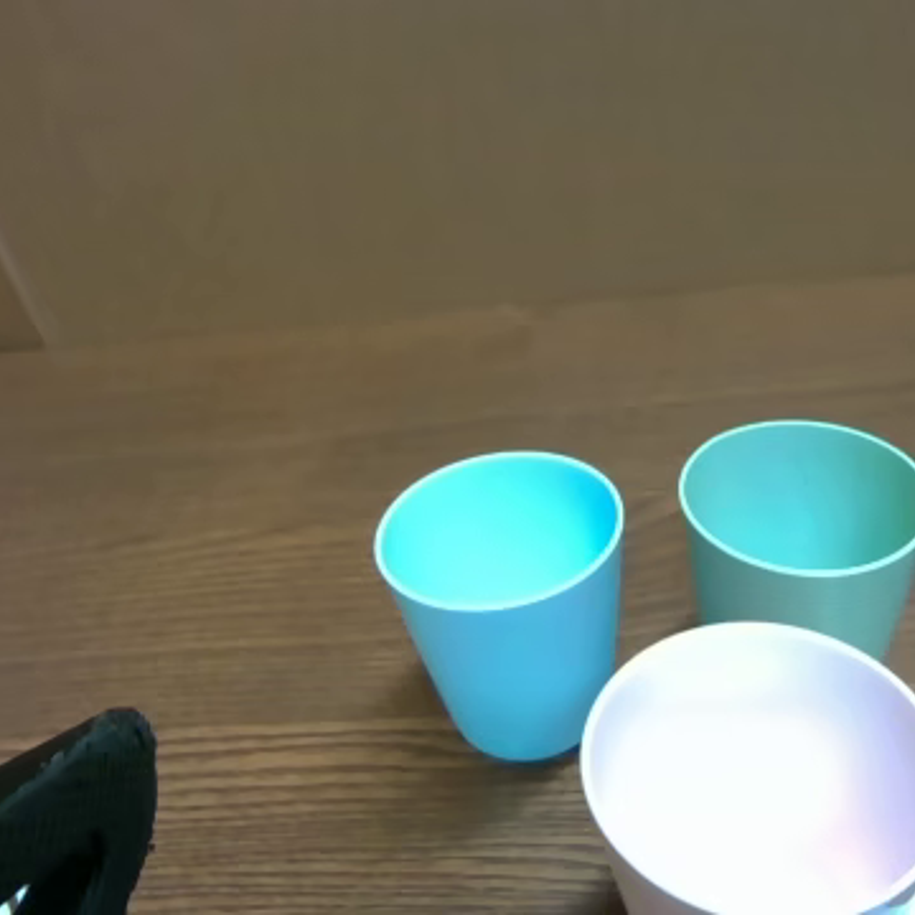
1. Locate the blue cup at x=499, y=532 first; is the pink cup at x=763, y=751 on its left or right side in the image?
right
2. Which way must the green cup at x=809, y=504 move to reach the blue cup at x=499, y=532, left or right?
left
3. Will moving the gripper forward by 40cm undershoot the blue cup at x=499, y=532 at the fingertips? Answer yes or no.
no
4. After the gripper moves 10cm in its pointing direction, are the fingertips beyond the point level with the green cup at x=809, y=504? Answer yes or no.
no
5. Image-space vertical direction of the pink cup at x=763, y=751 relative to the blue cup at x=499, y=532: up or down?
down
